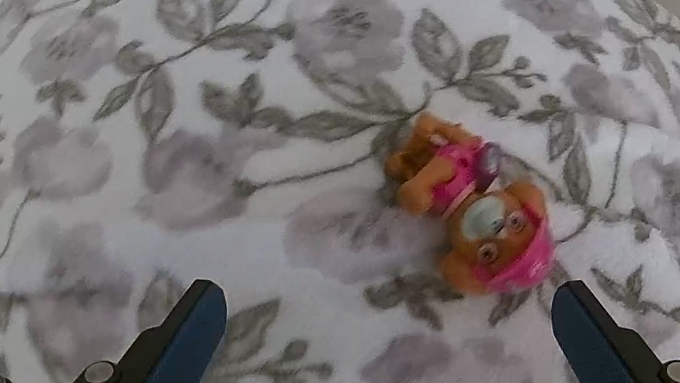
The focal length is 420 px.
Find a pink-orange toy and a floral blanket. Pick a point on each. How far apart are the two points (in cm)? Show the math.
Pink-orange toy: at (447, 171), depth ≈ 15.5 cm
Floral blanket: at (161, 72), depth ≈ 18.9 cm
Gap across the image ≈ 14.6 cm
Depth gap = 18.9 - 15.5 = 3.4 cm
Total distance = √(gap across the image² + depth gap²) = √(14.6² + 3.4²) = 15.0 cm
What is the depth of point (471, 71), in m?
0.213
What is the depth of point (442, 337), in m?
0.155
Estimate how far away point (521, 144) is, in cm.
19.3
